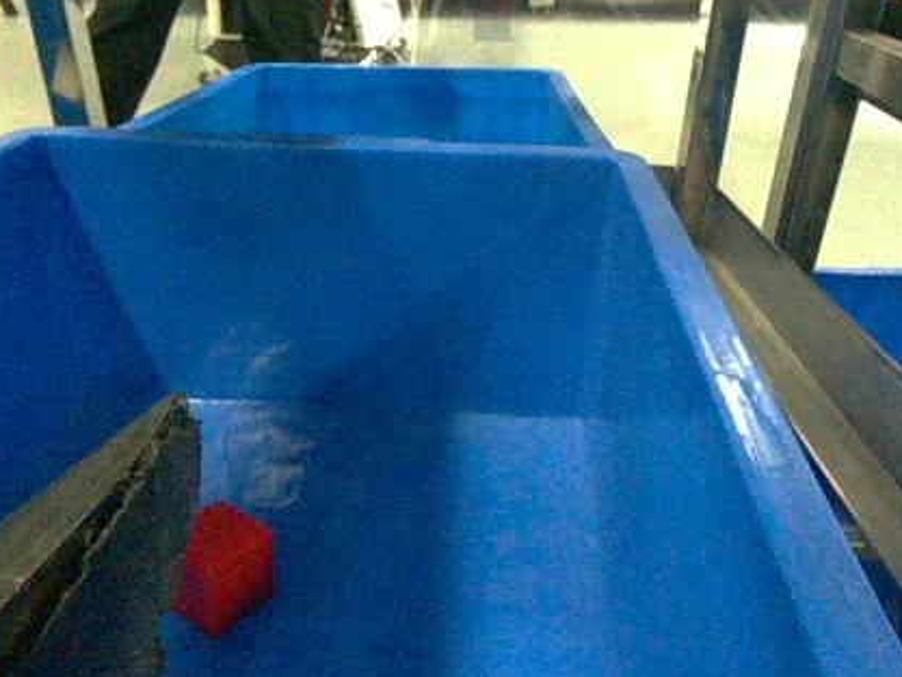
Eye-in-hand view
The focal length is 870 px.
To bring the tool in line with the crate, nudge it right.
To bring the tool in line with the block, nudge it left.
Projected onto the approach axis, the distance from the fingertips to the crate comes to 14.2 centimeters.
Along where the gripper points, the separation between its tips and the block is 16.4 centimeters.
